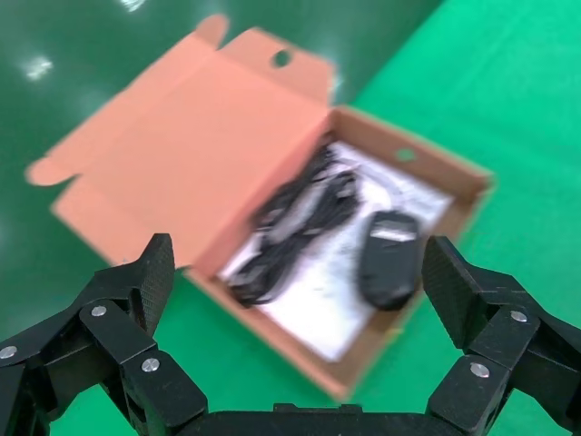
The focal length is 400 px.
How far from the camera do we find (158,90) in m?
0.502

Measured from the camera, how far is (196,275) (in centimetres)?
38.5

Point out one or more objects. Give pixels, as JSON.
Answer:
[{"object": "cable", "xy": [324, 213]}]

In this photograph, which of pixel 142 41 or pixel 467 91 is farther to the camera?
pixel 142 41

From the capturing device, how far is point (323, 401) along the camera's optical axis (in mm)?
333

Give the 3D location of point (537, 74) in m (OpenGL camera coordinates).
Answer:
(0.275, 0.159, -0.448)

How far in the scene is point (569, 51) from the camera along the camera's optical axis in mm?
455

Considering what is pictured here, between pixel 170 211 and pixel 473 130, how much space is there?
335mm

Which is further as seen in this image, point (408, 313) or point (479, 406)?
point (408, 313)

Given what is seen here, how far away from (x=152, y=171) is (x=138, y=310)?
353 mm

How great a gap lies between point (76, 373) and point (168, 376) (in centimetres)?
3.5

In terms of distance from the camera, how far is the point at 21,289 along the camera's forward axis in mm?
430

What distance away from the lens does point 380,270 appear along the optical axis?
1.151 ft

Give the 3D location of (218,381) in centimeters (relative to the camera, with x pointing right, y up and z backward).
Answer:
(-6.6, -14.8, -35.4)

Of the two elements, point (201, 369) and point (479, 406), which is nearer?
point (479, 406)

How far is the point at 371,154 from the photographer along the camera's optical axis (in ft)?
1.416

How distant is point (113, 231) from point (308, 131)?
0.235 m

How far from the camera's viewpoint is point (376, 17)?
1.744 ft
